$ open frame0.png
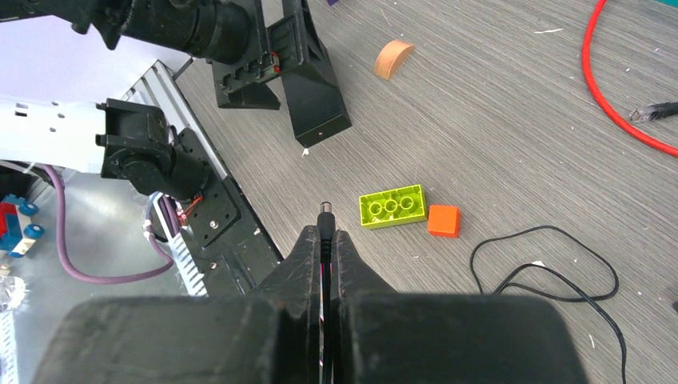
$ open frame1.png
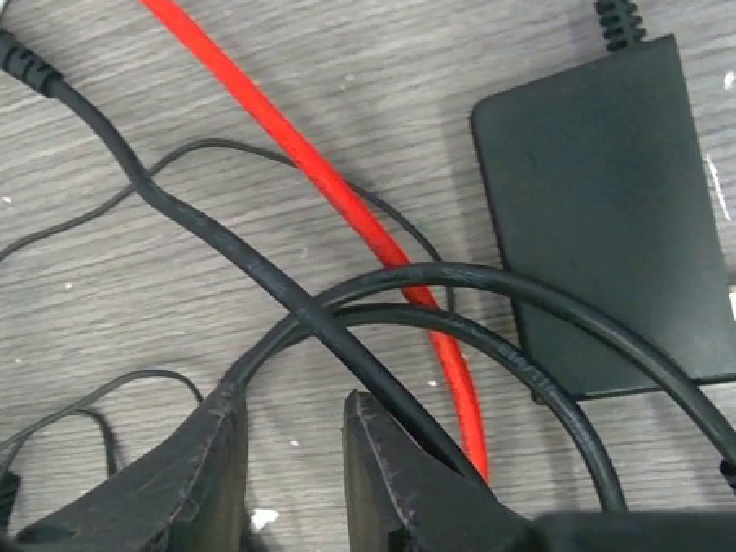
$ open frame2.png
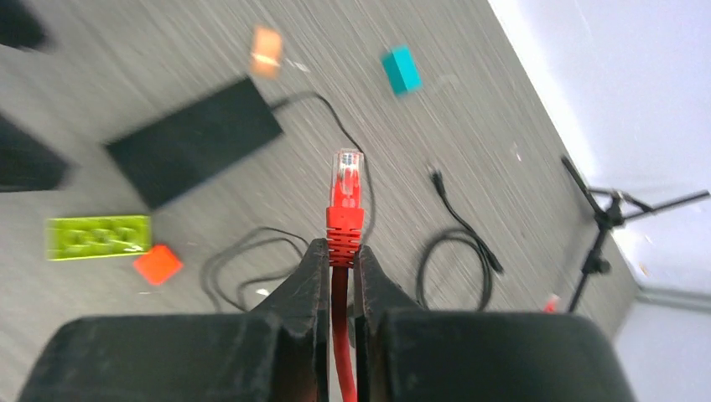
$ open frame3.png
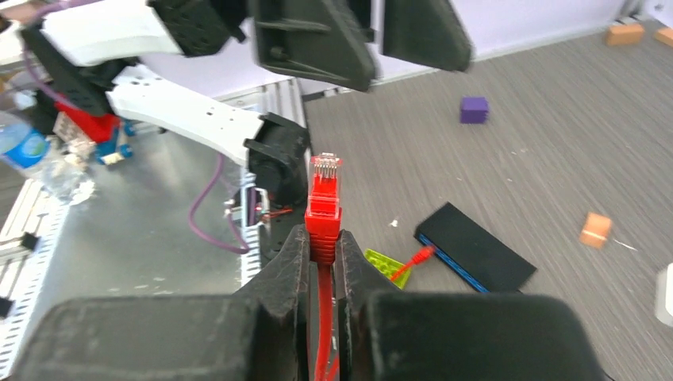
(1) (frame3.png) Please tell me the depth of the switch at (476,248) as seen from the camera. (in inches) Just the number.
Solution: 17.2
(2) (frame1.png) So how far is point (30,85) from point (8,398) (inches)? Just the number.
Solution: 4.0
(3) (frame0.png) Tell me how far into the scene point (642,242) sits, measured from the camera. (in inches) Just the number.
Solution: 10.6
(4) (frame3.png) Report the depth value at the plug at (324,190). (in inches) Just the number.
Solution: 5.0
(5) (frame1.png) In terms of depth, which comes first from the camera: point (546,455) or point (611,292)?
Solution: point (611,292)
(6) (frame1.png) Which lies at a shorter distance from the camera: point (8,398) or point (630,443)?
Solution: point (630,443)
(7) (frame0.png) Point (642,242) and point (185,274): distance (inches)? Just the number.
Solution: 18.9
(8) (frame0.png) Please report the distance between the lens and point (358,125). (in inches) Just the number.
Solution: 16.3
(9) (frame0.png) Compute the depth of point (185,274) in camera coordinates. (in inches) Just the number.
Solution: 17.9
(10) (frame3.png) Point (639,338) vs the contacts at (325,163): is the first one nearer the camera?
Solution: nope
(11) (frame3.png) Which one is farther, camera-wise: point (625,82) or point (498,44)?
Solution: point (498,44)
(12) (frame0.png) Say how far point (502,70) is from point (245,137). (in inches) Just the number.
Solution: 13.1
